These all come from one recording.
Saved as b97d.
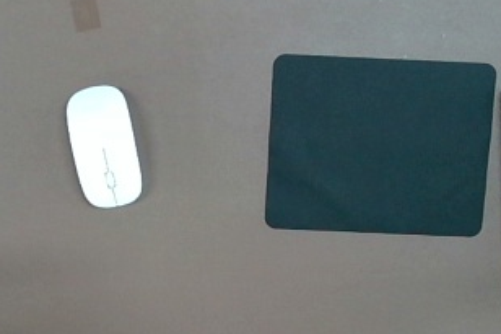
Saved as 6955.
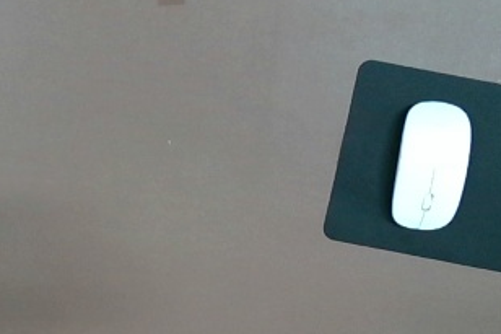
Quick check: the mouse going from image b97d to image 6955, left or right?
Right
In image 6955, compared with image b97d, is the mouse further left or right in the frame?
Right
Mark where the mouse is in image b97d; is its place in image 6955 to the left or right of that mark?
Right
